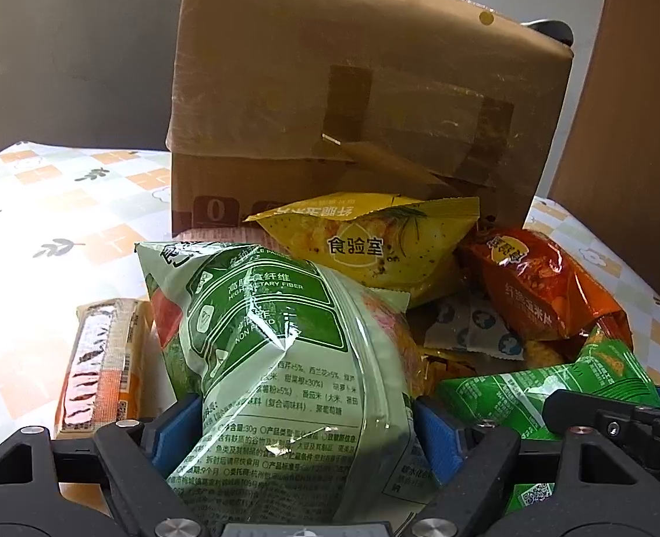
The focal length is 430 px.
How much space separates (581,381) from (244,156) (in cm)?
25.1

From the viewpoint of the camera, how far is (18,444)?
72 millimetres

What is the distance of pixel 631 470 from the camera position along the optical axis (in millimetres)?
67

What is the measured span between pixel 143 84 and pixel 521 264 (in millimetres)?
1314

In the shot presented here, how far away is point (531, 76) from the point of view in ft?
0.900

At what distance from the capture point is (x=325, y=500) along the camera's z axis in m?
0.103

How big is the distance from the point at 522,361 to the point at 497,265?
0.069 m

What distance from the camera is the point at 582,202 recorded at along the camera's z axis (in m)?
0.659

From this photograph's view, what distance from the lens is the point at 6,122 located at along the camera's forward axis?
856 mm

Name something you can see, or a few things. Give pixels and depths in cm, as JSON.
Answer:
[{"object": "box", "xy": [361, 97], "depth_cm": 27.8}, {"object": "wrapped bar", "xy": [101, 365], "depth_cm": 19.1}, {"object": "orange bag", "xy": [541, 289], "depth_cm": 23.8}, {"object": "yellow bag", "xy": [372, 243], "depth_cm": 23.3}, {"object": "pale green bag", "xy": [279, 365], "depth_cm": 11.3}]

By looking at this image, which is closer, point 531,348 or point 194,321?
point 194,321

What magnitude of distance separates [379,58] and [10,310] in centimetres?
30.7

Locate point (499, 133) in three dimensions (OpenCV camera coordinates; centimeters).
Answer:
(12.8, -10.3, 29.9)

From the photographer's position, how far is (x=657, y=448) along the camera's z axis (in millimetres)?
102

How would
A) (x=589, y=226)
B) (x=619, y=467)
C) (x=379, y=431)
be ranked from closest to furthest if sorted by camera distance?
1. (x=619, y=467)
2. (x=379, y=431)
3. (x=589, y=226)

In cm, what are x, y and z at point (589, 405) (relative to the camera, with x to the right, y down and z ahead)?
(10.1, 5.1, 14.0)

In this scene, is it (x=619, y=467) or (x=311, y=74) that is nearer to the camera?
(x=619, y=467)

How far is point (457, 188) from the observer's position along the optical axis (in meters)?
0.321
